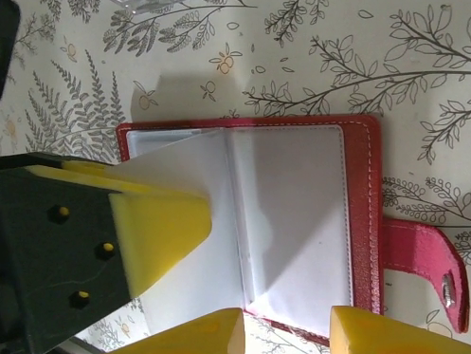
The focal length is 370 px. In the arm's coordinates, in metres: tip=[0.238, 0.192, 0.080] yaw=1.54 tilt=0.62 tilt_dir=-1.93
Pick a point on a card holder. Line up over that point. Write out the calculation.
Card holder: at (365, 214)
Where the gripper would land: (375, 242)
Offset right in the image ≈ -0.004 m
Offset up in the image ≈ 0.011 m
Image right, in the arm's axes = (cos(yaw), sin(yaw)) = (cos(1.54), sin(1.54)) = (0.031, 1.000)
Image up, in the arm's axes = (-sin(yaw), cos(yaw)) = (-1.000, 0.031)
Move = offset right × image right + offset up × image up = -0.004 × (0.031, 1.000) + 0.011 × (-1.000, 0.031) = (-0.011, -0.004) m
New position = tip + move = (0.238, 0.192) + (-0.011, -0.004) = (0.227, 0.188) m
Length of the move = √((-0.011)² + (-0.004)²) = 0.012 m
Lined up to begin with (within 0.02 m)? 0.012 < 0.02, so yes
